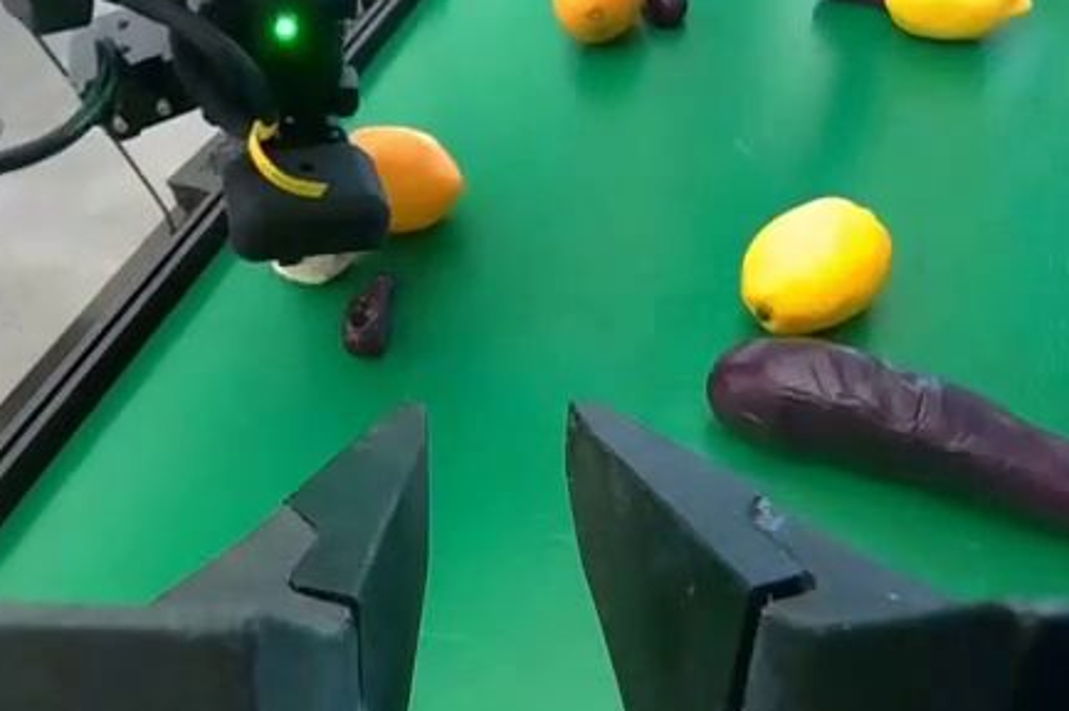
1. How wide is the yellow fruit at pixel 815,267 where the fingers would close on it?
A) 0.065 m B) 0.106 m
A) 0.065 m
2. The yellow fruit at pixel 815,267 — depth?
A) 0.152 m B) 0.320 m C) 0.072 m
B) 0.320 m
